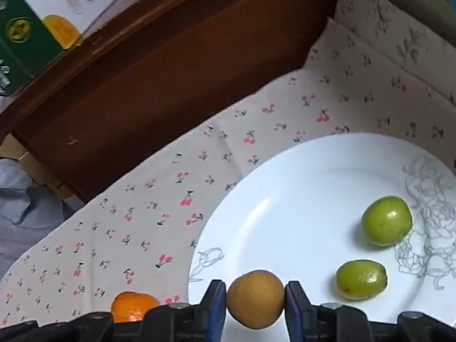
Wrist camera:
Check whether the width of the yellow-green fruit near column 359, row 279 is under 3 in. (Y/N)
Y
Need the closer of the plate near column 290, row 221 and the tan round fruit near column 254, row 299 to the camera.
the tan round fruit
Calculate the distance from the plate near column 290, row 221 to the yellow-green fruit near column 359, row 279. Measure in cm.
9.0 cm
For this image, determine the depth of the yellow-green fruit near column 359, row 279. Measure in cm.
20.6 cm
